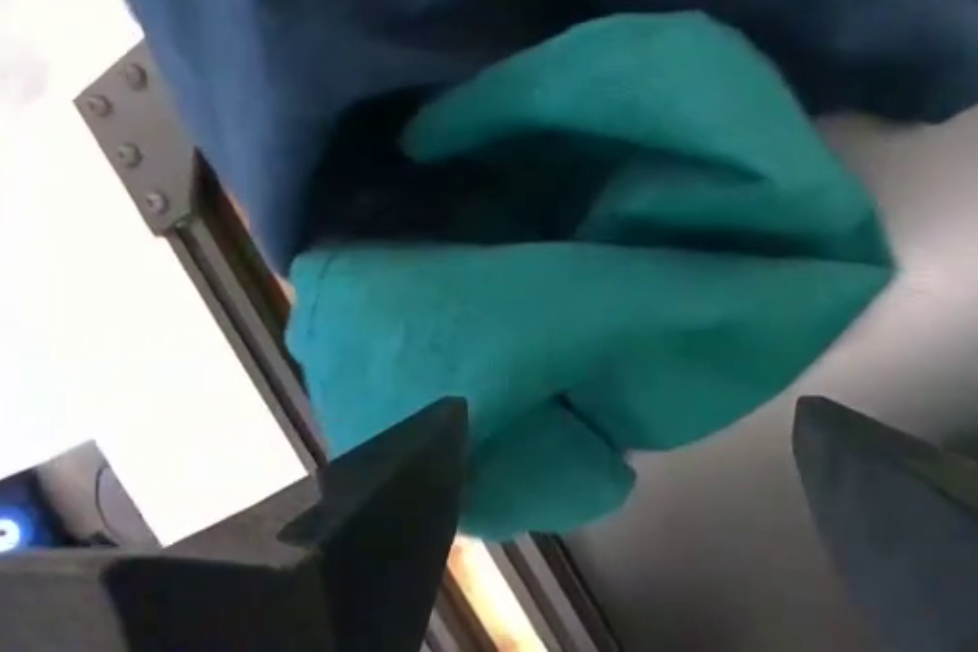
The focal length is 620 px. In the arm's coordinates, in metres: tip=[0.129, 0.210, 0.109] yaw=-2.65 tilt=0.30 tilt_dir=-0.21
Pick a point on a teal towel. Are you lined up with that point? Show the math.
Teal towel: at (591, 326)
Spot straight below the gripper: (665, 355)
Error right in the picture ≈ -0.016 m
Error up in the picture ≈ 0.011 m
Picture right, in the arm's axes = (cos(yaw), sin(yaw)) = (cos(-2.65), sin(-2.65)) = (-0.882, -0.472)
Picture up, in the arm's axes = (-sin(yaw), cos(yaw)) = (0.472, -0.882)
Move = error right · picture right + error up · picture up = -0.016 · (-0.882, -0.472) + 0.011 · (0.472, -0.882) = (0.019, -0.002) m
Target = tip + move = (0.129, 0.210) + (0.019, -0.002) = (0.148, 0.208) m
Distance to move = √(0.019² + (-0.002)²) = 0.019 m
Lined up (within 0.02 m)? 0.019 < 0.02, so yes
